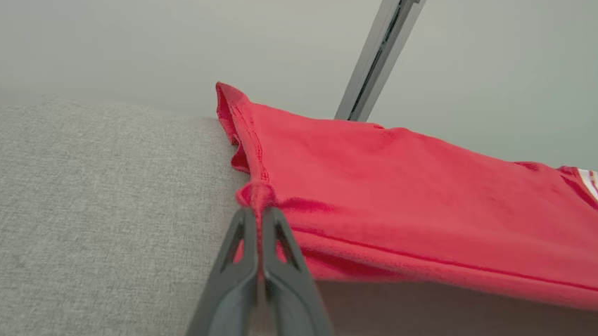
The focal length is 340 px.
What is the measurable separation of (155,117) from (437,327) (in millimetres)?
259

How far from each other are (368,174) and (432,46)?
47.3cm

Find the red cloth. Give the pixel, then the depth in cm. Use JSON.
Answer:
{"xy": [449, 213], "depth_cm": 26.1}

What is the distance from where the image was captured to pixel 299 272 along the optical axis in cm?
7.9

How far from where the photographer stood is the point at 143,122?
0.28m

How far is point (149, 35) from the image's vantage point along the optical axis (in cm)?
55.0

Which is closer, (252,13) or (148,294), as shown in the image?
(148,294)

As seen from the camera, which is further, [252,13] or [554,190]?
[252,13]

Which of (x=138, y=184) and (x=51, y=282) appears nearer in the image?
(x=51, y=282)

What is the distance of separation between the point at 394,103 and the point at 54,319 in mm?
663

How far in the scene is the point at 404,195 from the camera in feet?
0.85

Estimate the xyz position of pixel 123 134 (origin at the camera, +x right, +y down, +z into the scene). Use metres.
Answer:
(-0.132, -0.026, 0.251)

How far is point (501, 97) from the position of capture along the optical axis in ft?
2.36

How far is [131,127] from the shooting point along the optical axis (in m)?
0.27

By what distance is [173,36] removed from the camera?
557mm

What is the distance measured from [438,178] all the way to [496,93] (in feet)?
1.74

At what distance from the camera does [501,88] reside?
2.322 feet

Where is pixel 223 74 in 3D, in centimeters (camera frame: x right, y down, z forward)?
(-13.2, -16.3, 60.5)
